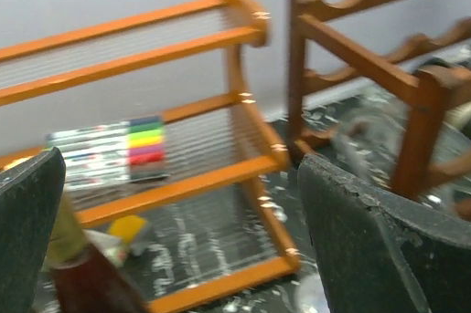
The bottle at pixel (101,302) is on the left or the right of the end effector?
left
Tell me the distance from the viewpoint to the bottle at pixel (101,302). Measure in meters. Digits only.
0.263
